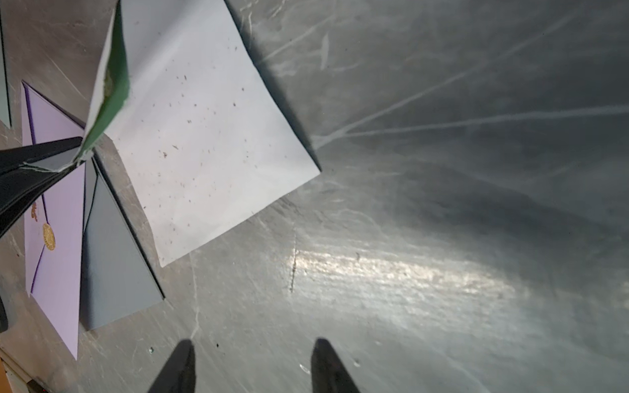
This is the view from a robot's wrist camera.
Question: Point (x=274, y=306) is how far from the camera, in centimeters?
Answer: 17.5

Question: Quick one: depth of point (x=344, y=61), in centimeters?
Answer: 12.0

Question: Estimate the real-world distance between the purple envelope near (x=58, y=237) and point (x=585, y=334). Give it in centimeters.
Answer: 33.5

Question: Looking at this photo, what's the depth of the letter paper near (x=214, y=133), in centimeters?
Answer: 15.8

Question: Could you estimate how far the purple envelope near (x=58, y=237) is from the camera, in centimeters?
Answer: 26.5

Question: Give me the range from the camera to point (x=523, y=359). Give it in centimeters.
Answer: 12.6

